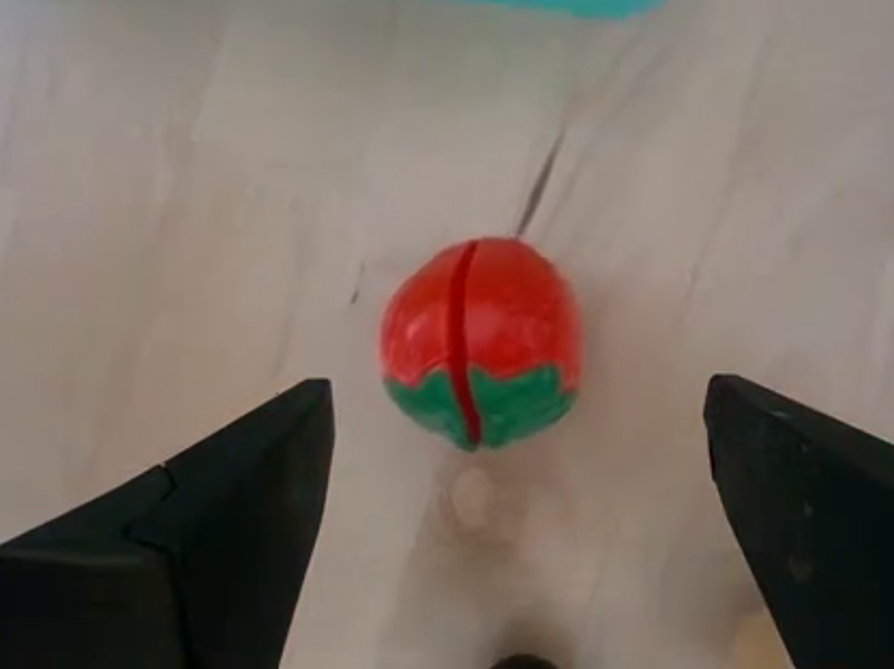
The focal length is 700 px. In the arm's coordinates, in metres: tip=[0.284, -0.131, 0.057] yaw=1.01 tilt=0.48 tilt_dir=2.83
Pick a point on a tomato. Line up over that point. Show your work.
Tomato: pixel (479, 342)
Spot straight below the gripper: (507, 406)
Offset right in the picture ≈ -0.005 m
Offset up in the picture ≈ 0.011 m
Picture right, in the arm's axes = (cos(yaw), sin(yaw)) = (cos(1.01), sin(1.01)) = (0.532, 0.847)
Picture up, in the arm's axes = (-sin(yaw), cos(yaw)) = (-0.847, 0.532)
Move = offset right · picture right + offset up · picture up = -0.005 · (0.532, 0.847) + 0.011 · (-0.847, 0.532) = (-0.012, 0.002) m
New position = tip + move = (0.284, -0.131) + (-0.012, 0.002) = (0.272, -0.129) m
Distance to move = √((-0.012)² + 0.002²) = 0.012 m
Lined up before the move (within 0.02 m)? 0.012 < 0.02, so yes
